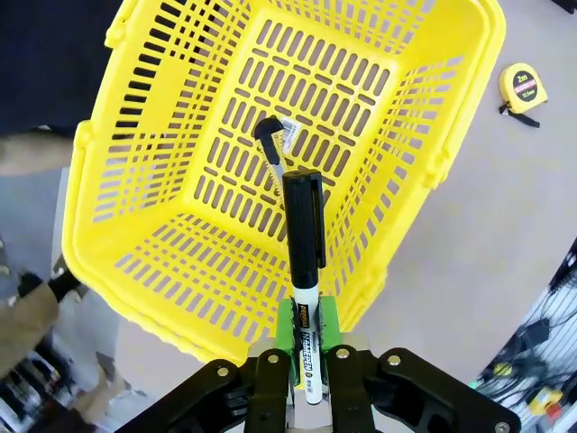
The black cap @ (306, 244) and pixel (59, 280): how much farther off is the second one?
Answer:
136.3 centimeters
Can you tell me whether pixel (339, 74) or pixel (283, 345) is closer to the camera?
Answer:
pixel (283, 345)
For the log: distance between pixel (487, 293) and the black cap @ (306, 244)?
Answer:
39.7 centimeters
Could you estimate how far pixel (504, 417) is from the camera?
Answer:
6.3 centimeters
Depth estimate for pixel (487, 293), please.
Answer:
39.6 centimeters
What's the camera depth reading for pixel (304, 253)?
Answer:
13.0 centimeters
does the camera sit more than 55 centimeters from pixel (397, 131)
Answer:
no
